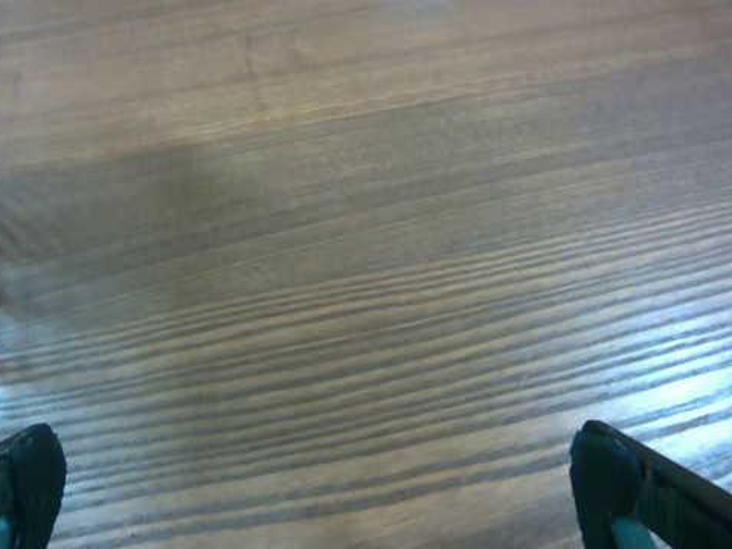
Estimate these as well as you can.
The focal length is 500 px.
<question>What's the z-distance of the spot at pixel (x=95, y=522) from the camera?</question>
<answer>Close to 20.3 cm.</answer>
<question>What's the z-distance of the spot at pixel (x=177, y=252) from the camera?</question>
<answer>Close to 27.2 cm.</answer>
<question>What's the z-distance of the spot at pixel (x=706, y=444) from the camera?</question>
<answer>Close to 25.1 cm.</answer>
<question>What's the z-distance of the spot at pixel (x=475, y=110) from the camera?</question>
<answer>Close to 35.2 cm.</answer>
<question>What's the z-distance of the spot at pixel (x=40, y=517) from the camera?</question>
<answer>Close to 8.2 cm.</answer>
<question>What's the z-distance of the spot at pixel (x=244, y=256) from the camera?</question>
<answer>Close to 27.5 cm.</answer>
